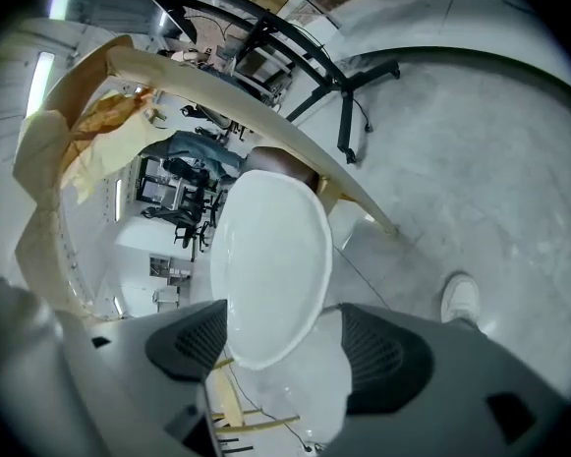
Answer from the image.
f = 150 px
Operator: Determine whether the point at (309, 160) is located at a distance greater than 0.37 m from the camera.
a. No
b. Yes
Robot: a.
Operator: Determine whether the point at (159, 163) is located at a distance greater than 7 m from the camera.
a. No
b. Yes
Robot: a.
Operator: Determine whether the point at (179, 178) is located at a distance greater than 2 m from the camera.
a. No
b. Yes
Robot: b.
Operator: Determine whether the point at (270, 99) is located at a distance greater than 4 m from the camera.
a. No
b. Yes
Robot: a.
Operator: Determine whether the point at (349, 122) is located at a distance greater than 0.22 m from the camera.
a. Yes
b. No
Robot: a.
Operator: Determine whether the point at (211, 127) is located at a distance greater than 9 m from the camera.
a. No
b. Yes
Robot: a.
